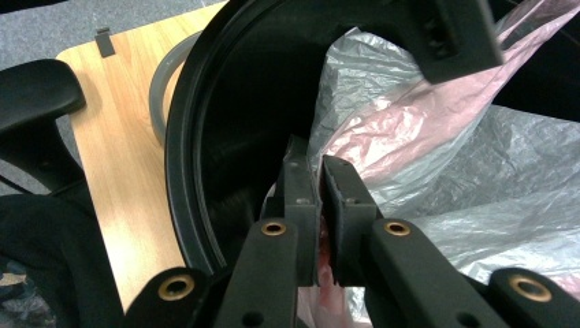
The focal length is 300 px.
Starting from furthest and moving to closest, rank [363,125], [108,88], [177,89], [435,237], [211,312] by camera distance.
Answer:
[108,88] → [435,237] → [363,125] → [177,89] → [211,312]

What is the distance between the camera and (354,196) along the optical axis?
0.080m

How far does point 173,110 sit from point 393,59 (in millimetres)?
156

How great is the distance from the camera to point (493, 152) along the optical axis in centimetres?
20.9

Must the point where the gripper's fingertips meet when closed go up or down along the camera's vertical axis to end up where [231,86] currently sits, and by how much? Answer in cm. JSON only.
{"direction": "up", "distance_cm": 4.9}

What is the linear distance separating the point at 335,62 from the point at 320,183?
130 mm

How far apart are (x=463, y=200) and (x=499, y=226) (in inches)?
1.03

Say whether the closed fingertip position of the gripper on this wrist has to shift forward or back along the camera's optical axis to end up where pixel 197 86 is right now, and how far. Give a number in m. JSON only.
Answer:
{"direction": "forward", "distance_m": 0.026}

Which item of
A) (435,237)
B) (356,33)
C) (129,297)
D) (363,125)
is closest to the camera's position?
(363,125)

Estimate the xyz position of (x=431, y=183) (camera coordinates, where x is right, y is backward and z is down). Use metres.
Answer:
(0.092, -0.193, 0.013)

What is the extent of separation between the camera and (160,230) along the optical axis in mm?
361

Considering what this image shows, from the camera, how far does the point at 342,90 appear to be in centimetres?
20.2

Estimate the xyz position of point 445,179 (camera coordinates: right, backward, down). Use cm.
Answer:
(10.9, -20.8, 1.1)

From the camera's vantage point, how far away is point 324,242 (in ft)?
0.293

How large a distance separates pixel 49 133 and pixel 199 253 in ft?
1.507

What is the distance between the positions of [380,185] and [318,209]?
0.343 feet

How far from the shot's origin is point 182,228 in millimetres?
114

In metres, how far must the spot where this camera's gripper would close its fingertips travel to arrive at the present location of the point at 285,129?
0.124

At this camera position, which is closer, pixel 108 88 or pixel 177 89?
pixel 177 89

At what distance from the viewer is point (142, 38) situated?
468mm

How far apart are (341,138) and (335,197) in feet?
0.266

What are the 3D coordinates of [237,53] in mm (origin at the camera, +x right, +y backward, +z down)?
(-28, -160, -59)

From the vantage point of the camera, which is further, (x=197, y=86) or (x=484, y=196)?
(x=484, y=196)

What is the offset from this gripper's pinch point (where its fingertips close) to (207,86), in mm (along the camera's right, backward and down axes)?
(-49, -34, -44)

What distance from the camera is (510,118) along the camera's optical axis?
0.211 meters

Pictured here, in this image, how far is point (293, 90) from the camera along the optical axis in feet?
0.713

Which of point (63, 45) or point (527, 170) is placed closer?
point (527, 170)
